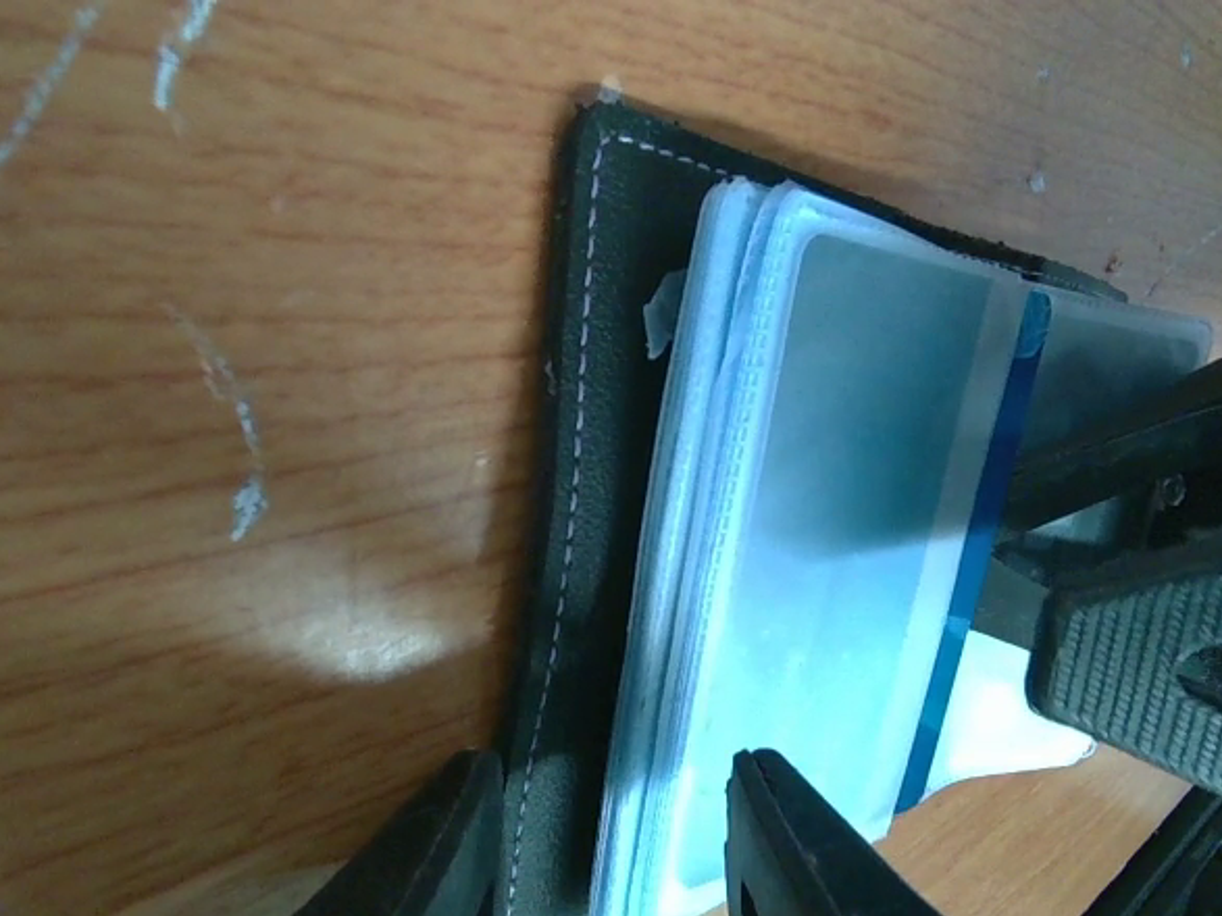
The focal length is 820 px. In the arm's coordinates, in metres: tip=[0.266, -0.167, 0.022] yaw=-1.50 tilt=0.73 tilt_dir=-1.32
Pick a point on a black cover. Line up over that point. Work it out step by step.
Black cover: at (638, 175)
Spot straight below the gripper: (598, 790)
Gap right in the image ≈ 0.010 m
Gap up in the image ≈ 0.068 m
Image right, in the arm's axes = (cos(yaw), sin(yaw)) = (cos(-1.50), sin(-1.50)) = (0.071, -0.997)
Image up, in the arm's axes = (-sin(yaw), cos(yaw)) = (0.997, 0.071)
Move = gap right × image right + gap up × image up = 0.010 × (0.071, -0.997) + 0.068 × (0.997, 0.071) = (0.069, -0.005) m
Goal = tip + move = (0.266, -0.167) + (0.069, -0.005) = (0.335, -0.172) m
Length of the move = √(0.069² + (-0.005)²) = 0.069 m
Lined up to begin with (within 0.02 m)? 0.069 ≥ 0.02, so no
